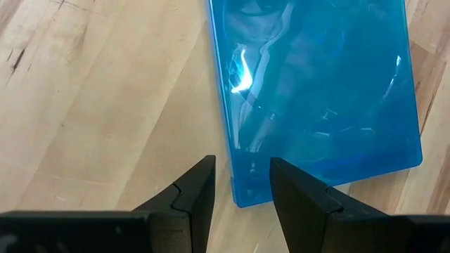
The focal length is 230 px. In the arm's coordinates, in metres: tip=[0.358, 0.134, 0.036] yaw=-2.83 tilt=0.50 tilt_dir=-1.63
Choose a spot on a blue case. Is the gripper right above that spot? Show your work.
Blue case: pixel (318, 98)
Spot straight below the gripper: (235, 165)
Error right in the image ≈ 0.055 m
Error up in the image ≈ 0.042 m
Image right, in the arm's axes = (cos(yaw), sin(yaw)) = (cos(-2.83), sin(-2.83)) = (-0.952, -0.307)
Image up, in the arm's axes = (-sin(yaw), cos(yaw)) = (0.307, -0.952)
Move = error right * image right + error up * image up = 0.055 * (-0.952, -0.307) + 0.042 * (0.307, -0.952) = (-0.039, -0.057) m
Goal = tip + move = (0.358, 0.134) + (-0.039, -0.057) = (0.319, 0.077) m
Distance to move = sqrt((-0.039)^2 + (-0.057)^2) = 0.069 m
Lined up (within 0.02 m)? 0.069 >= 0.02, so no
